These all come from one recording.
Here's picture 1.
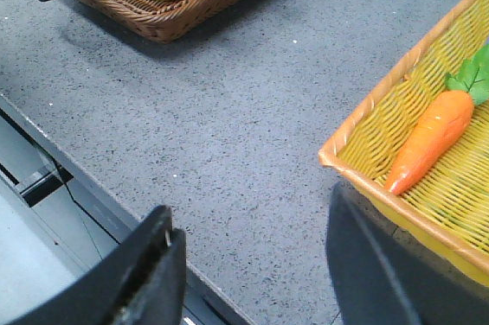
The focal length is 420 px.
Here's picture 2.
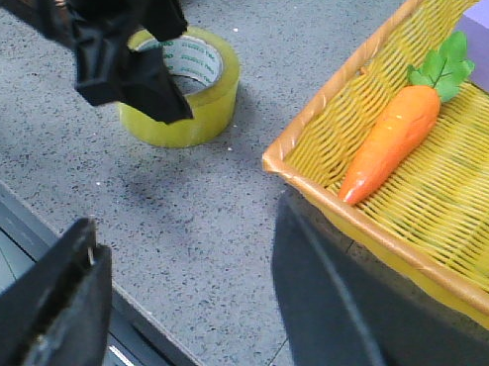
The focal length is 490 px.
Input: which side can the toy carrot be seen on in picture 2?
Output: right
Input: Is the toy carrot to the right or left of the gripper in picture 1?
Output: right
